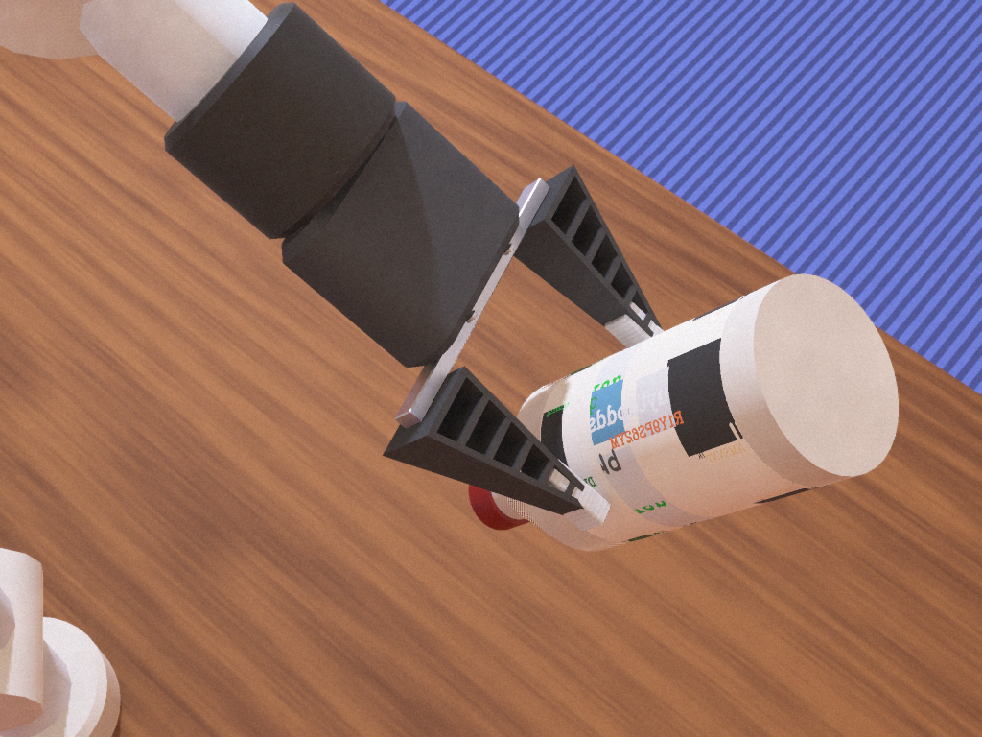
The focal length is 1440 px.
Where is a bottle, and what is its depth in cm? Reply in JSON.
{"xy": [715, 416], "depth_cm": 46.5}
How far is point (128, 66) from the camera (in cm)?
45.9
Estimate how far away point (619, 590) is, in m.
0.747
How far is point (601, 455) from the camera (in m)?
0.508
